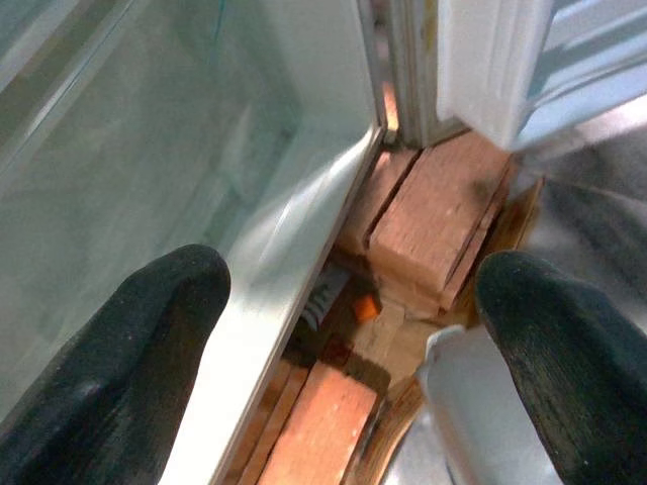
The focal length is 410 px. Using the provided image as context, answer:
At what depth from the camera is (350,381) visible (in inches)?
21.03

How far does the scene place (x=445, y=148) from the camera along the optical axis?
1.559 ft

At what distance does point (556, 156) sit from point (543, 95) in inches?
15.99

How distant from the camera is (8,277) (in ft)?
0.820

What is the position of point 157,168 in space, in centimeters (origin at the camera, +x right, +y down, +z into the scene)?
(-13.4, -6.1, 32.5)

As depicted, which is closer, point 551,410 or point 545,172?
point 551,410

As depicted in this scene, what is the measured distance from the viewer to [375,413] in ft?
1.764

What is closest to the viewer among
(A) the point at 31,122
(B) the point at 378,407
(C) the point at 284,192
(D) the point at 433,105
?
(A) the point at 31,122

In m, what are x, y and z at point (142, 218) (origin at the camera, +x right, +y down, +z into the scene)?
(-0.147, -0.021, 0.329)

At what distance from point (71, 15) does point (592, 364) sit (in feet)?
0.906

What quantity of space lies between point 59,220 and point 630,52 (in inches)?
17.73

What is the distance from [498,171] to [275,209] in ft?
0.824

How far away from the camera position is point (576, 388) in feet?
0.220

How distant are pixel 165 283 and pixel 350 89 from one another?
0.364 m

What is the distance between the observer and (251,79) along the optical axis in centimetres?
37.8

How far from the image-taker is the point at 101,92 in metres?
0.252

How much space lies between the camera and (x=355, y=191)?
44.5 cm

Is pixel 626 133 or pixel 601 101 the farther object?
pixel 626 133

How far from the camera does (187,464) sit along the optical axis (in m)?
0.354

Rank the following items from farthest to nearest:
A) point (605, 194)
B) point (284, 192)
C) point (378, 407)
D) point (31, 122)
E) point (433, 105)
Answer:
point (605, 194) > point (378, 407) > point (284, 192) > point (433, 105) > point (31, 122)

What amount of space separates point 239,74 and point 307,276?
0.643ft

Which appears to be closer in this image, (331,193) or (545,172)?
(331,193)

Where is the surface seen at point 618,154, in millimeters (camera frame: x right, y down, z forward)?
(463, -145, 641)
